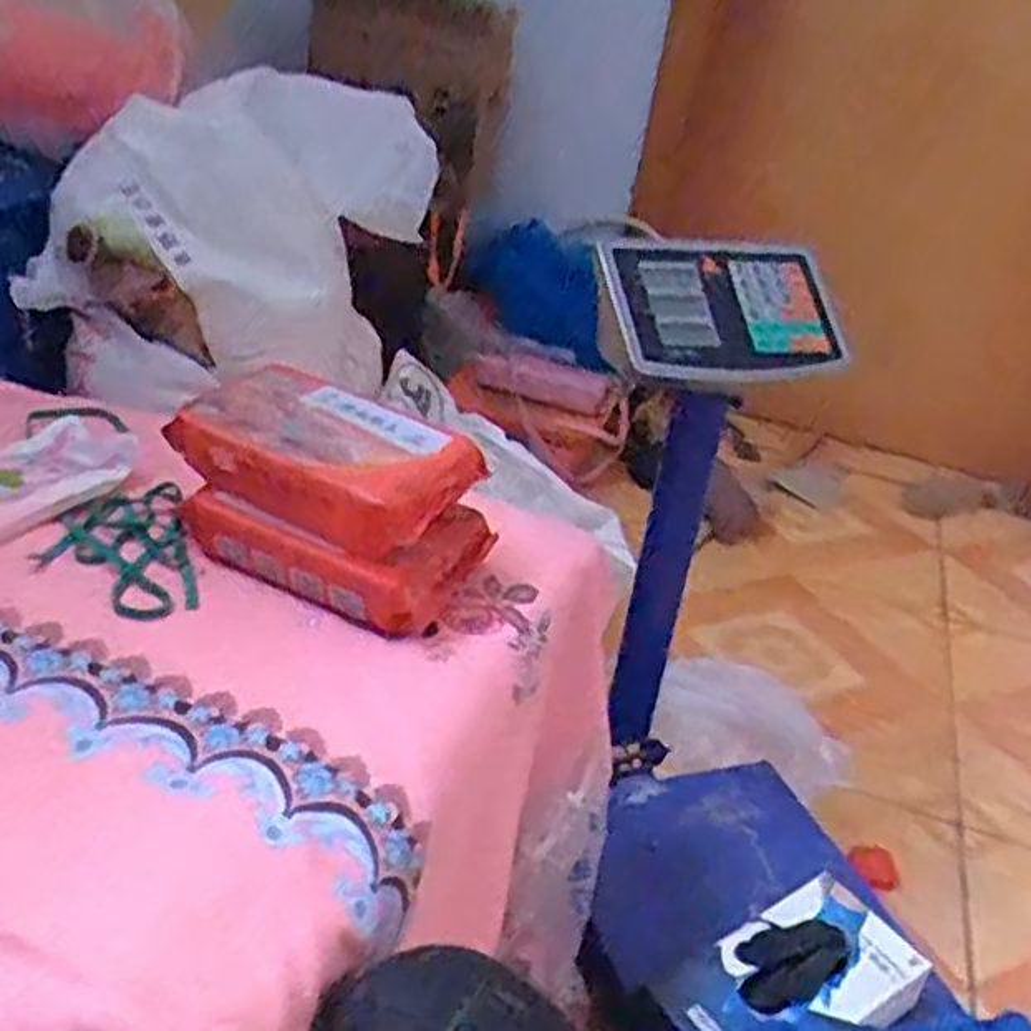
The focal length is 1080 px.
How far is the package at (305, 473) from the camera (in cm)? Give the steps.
Edges: (187, 405), (449, 508)
Real size ≈ 19.3 cm
Size in pixels = √((449 - 187)² + (508 - 405)²) = 282 px
Depth = focal length × real size / size in pixels = 1080 × 19.3 / 282 = 73.9 cm
